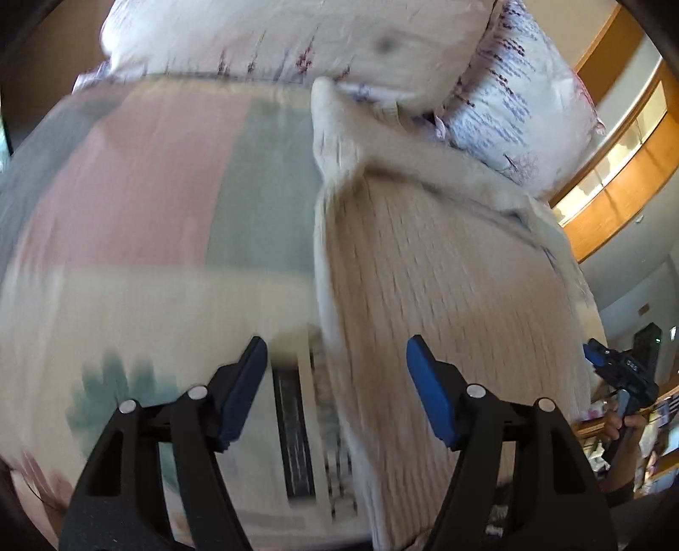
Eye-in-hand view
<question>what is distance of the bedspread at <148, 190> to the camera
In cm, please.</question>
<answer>13.4 centimeters</answer>
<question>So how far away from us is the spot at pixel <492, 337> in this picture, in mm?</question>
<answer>184 millimeters</answer>
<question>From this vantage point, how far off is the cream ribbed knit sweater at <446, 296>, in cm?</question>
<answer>18.2 centimeters</answer>
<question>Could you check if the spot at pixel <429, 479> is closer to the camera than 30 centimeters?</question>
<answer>Yes</answer>
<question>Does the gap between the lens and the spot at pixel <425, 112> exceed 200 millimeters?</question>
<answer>Yes</answer>
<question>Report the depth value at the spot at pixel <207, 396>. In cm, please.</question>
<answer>6.8 centimeters</answer>
